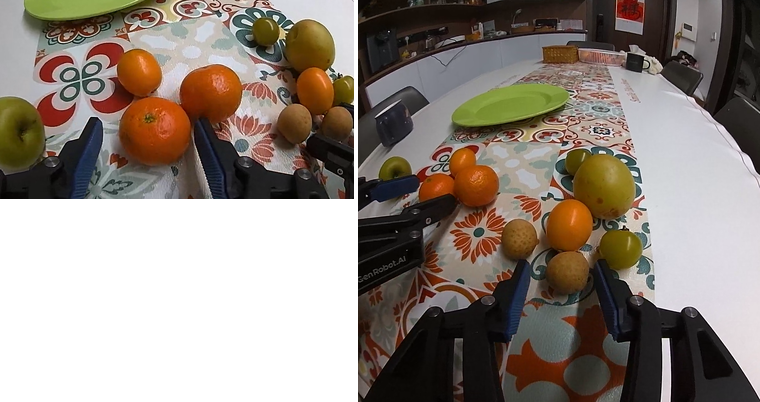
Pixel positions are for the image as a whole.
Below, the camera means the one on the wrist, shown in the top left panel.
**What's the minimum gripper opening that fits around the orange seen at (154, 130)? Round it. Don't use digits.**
Four centimetres.

